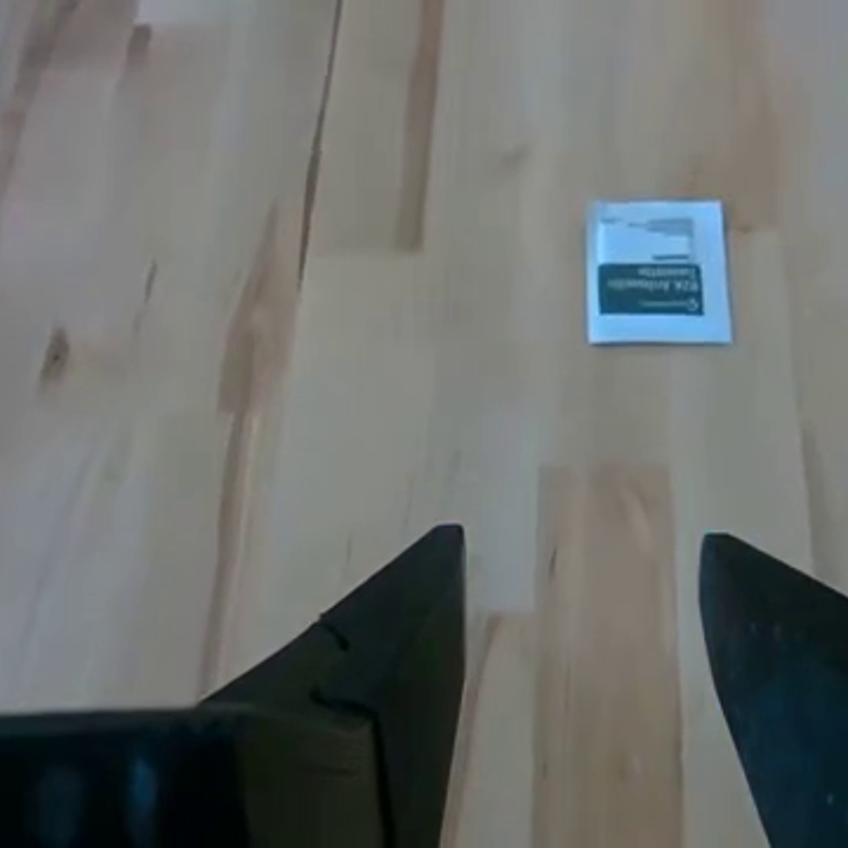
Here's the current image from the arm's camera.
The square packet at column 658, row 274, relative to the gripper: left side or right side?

right

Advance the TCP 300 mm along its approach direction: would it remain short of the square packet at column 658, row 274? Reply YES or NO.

NO

